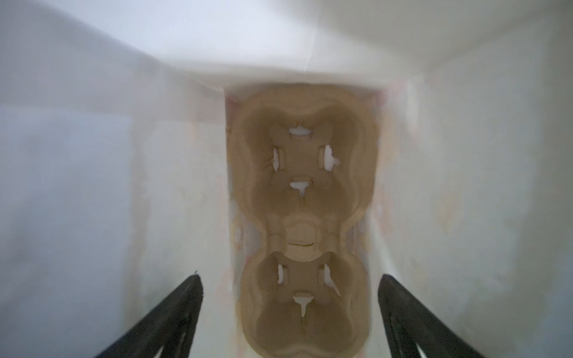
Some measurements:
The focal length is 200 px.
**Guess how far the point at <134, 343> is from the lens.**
2.4 inches

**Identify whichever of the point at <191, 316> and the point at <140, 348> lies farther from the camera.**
The point at <191, 316>

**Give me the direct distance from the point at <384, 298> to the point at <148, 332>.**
3.6 inches

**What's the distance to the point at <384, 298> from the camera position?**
3.4 inches

